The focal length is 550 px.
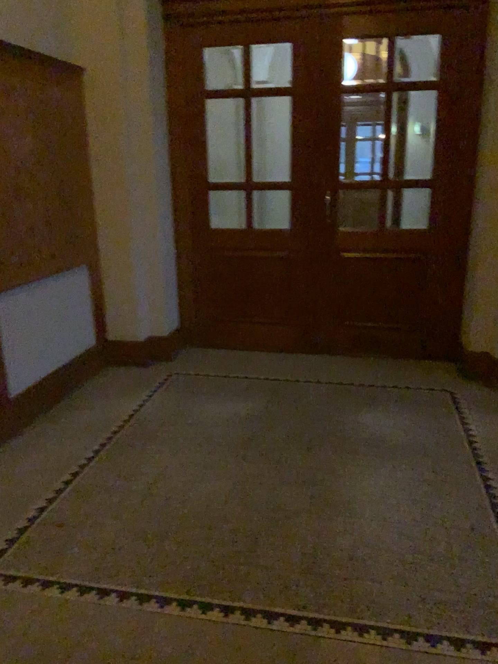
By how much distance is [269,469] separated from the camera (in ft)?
9.69

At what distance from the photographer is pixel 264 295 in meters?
4.79

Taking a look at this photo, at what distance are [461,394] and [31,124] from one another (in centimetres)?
332

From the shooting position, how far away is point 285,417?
11.8 feet

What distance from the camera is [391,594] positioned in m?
2.07

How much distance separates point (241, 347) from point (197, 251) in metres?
0.92

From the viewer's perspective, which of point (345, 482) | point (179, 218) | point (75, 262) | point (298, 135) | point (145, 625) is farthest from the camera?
point (179, 218)

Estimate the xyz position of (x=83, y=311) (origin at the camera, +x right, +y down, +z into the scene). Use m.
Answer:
(-1.23, -0.10, 4.13)

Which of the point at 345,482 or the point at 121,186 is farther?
the point at 121,186

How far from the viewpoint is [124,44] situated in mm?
3980

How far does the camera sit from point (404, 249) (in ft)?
14.6

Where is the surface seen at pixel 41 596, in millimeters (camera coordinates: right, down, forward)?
(-775, 1021, 2084)

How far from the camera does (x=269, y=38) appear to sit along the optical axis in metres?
4.23

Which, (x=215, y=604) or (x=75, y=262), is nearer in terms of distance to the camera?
(x=215, y=604)

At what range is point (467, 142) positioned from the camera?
411 cm

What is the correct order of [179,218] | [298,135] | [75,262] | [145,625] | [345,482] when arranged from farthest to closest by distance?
[179,218] > [298,135] > [75,262] > [345,482] > [145,625]

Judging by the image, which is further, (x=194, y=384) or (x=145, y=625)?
(x=194, y=384)

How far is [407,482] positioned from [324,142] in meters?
2.70

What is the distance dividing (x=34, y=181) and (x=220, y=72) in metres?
1.84

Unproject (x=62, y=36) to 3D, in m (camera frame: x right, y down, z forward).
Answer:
(-1.24, -1.93, 3.72)

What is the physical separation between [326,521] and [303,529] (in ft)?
0.41

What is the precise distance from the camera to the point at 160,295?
461 cm

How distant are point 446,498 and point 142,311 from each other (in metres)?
2.77
